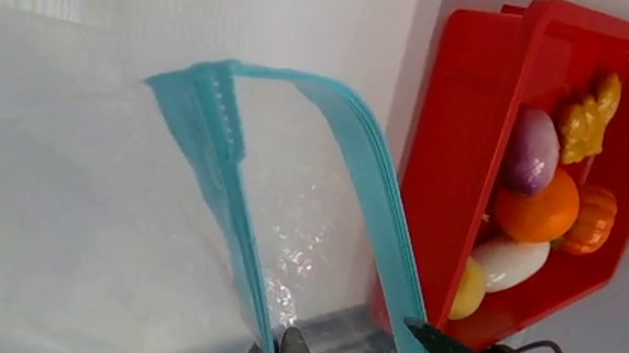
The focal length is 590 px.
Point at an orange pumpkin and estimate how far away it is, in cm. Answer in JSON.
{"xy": [590, 231], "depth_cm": 66.6}
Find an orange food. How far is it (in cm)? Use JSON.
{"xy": [540, 217], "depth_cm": 53.7}
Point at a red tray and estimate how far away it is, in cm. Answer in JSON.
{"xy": [513, 46], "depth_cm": 38.3}
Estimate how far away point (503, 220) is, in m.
0.56
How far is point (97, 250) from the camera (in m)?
0.32
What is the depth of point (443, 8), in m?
0.42
